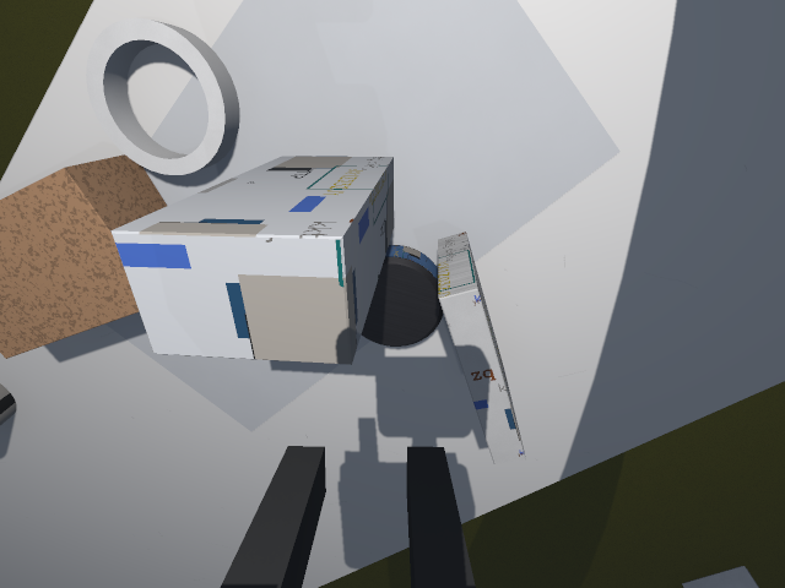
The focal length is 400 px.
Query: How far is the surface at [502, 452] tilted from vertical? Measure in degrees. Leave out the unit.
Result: 90
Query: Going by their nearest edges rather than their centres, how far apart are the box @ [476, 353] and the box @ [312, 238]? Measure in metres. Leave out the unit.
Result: 0.038
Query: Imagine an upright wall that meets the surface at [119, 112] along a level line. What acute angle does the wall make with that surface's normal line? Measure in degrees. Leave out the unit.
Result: 90
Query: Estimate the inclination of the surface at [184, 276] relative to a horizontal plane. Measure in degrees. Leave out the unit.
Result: 0
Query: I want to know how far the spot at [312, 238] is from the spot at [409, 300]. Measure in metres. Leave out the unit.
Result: 0.187
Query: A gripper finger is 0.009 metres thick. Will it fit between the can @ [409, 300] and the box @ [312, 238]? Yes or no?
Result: yes
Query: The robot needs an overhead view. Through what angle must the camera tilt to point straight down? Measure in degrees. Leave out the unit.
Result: 28
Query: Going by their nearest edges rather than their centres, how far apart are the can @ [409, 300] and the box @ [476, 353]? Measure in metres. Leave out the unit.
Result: 0.006
